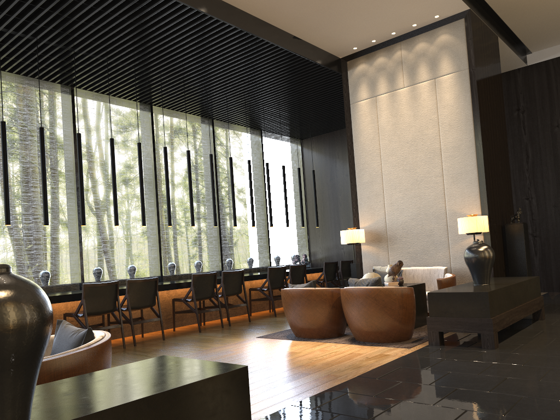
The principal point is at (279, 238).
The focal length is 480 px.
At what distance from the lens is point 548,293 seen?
27.8 feet

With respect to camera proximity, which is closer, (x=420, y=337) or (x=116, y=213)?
(x=420, y=337)

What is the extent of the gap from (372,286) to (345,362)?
1.00 metres

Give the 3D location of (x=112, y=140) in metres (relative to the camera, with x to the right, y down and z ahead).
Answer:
(-2.39, -1.40, 6.94)

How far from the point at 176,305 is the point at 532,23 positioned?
23.5 ft

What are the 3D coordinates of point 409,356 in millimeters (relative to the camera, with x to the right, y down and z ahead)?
(1149, 1045, 4282)

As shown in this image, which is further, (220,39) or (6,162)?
(220,39)

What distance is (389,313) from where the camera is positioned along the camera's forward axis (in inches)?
192

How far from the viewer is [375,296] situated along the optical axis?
4883 mm

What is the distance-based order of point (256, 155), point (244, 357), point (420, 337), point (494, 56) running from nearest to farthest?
point (244, 357), point (420, 337), point (494, 56), point (256, 155)

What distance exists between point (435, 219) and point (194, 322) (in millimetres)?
4042

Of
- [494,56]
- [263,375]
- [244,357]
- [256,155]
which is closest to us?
[263,375]

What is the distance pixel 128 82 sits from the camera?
25.8 ft

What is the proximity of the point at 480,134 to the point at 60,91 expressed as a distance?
6516 millimetres

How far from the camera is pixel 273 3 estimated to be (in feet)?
20.1

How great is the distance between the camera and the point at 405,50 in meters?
7.28

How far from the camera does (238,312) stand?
8526 mm

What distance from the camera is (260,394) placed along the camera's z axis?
344 centimetres

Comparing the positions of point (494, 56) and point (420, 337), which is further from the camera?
point (494, 56)

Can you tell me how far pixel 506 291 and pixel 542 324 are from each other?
1094 mm

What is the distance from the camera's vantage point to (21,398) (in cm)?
136

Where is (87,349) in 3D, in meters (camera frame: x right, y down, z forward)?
(-0.97, 0.56, 2.44)

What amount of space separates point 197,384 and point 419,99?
21.0 feet
